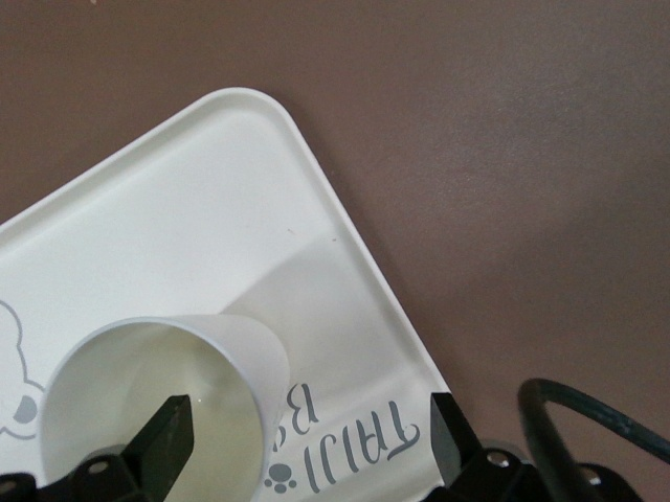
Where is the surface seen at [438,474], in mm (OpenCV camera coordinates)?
(49, 108, 195)

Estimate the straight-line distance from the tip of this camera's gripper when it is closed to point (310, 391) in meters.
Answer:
0.043

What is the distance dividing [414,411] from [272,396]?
7.9 centimetres

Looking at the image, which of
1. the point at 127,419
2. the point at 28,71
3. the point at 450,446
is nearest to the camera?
the point at 450,446

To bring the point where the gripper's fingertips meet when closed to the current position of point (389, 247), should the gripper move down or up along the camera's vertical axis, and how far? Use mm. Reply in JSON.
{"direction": "up", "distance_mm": 62}

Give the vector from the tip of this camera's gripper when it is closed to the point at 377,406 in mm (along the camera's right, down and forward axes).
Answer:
(31, 17, 38)

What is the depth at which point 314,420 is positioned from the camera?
0.205 meters

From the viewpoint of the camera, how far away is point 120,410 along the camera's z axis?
0.535 ft

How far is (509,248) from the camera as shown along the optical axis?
0.200 meters

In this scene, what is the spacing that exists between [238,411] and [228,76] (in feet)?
0.567

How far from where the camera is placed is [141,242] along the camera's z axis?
0.213 metres

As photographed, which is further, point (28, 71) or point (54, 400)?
point (28, 71)

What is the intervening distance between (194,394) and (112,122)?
151 millimetres

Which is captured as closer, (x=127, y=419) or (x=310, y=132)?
(x=127, y=419)

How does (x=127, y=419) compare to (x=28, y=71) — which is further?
(x=28, y=71)

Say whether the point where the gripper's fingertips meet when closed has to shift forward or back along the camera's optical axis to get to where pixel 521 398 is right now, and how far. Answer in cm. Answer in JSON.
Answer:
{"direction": "back", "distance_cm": 3.9}

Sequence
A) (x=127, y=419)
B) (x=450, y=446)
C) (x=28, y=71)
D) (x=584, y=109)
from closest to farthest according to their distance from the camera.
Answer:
1. (x=450, y=446)
2. (x=127, y=419)
3. (x=584, y=109)
4. (x=28, y=71)

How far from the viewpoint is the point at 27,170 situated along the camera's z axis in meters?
0.220

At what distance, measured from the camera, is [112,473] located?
101mm

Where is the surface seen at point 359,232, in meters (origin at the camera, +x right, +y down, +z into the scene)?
(0.011, -0.010, 0.206)

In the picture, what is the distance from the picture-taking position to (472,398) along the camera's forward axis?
0.658 ft

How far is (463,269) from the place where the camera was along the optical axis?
7.95 inches

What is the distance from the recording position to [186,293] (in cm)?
21.1

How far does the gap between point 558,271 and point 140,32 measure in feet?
0.822

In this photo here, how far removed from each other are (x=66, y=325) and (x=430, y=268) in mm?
195

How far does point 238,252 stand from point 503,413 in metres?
0.155

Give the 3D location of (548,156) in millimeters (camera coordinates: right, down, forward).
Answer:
(104, -48, 199)
